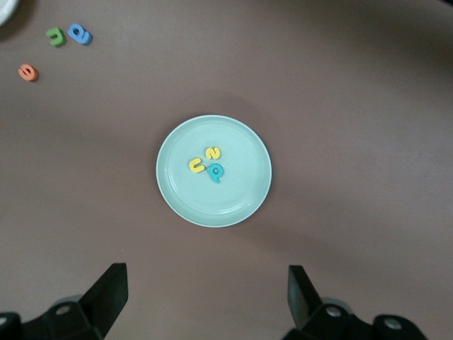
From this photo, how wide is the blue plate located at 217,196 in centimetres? 19.8
